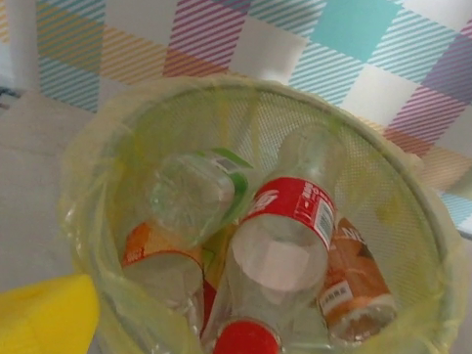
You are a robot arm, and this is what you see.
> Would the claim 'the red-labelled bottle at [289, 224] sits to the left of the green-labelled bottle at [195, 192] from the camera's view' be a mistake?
yes
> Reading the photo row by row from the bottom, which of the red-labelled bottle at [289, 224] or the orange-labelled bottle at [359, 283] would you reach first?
the orange-labelled bottle
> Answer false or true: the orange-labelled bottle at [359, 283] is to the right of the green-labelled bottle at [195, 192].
true
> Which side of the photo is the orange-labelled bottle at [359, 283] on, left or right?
right
